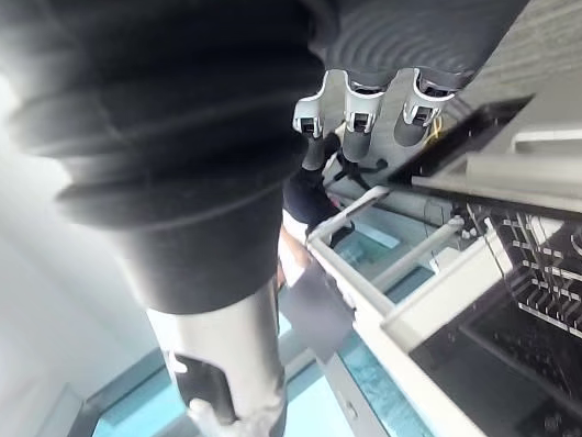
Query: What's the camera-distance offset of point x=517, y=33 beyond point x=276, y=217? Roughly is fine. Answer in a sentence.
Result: Depth difference is 26 inches.
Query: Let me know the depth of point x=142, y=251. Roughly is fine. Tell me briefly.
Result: Looks like 3 inches.
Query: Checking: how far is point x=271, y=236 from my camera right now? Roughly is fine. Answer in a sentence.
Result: I'd say 3 inches.
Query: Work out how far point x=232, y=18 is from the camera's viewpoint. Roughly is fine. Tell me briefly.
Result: 2 inches.
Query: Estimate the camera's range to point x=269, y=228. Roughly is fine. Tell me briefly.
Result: Estimated at 3 inches.
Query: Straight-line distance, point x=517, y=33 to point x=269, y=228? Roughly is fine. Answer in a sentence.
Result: The distance is about 36 inches.
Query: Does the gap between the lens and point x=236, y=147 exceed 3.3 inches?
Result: no
